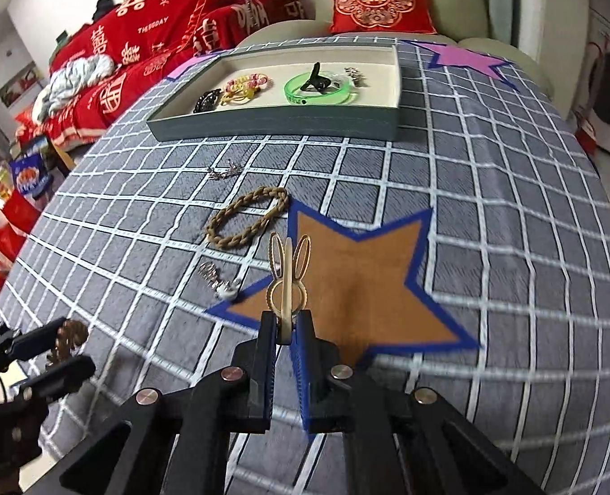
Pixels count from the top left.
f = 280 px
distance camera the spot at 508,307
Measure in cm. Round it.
14 cm

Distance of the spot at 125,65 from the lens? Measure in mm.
1351 mm

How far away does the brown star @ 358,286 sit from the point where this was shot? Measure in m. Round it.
0.16 m

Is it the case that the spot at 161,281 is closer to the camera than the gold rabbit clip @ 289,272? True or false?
false

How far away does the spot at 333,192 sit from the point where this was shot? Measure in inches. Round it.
8 in

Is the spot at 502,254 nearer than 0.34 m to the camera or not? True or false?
true

